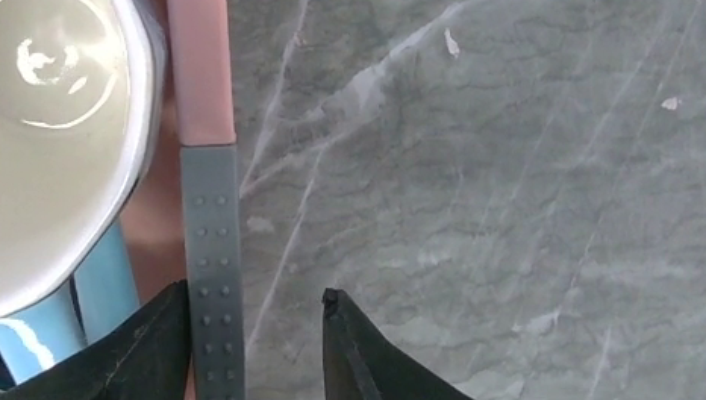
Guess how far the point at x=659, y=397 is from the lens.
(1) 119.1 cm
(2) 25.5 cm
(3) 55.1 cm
2
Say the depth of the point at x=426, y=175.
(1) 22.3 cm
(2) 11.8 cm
1
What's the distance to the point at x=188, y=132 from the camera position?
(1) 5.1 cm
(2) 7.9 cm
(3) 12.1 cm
3
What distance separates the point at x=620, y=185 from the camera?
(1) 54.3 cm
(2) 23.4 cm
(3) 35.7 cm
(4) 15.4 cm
2
